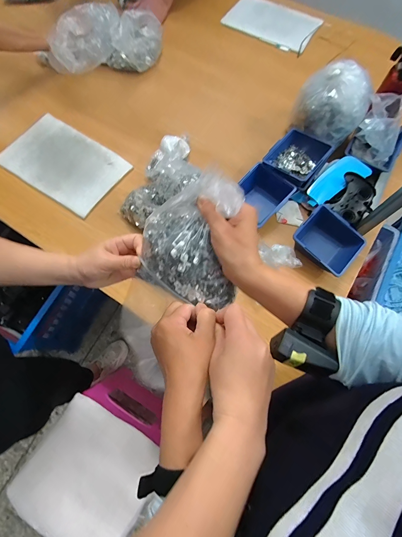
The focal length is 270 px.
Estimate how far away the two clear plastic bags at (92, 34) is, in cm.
80.6
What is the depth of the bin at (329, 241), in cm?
64.9
